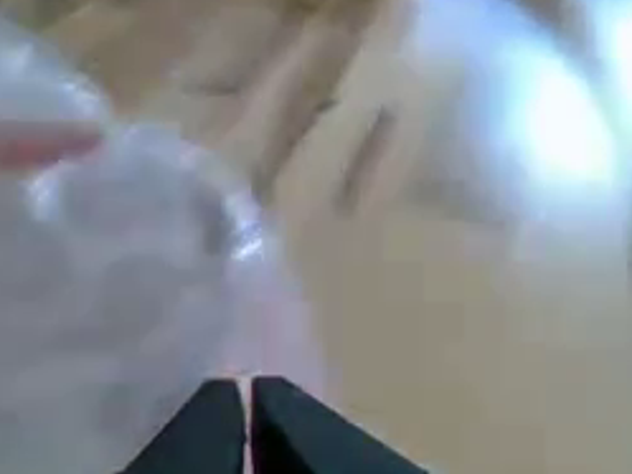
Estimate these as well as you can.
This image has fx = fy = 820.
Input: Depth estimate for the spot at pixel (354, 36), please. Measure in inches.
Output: Around 18.9 in
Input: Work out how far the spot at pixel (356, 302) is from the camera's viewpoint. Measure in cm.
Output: Around 29.6 cm
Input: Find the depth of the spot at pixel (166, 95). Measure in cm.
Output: Around 40.5 cm
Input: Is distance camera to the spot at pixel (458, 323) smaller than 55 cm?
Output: Yes
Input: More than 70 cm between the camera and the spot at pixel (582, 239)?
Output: No
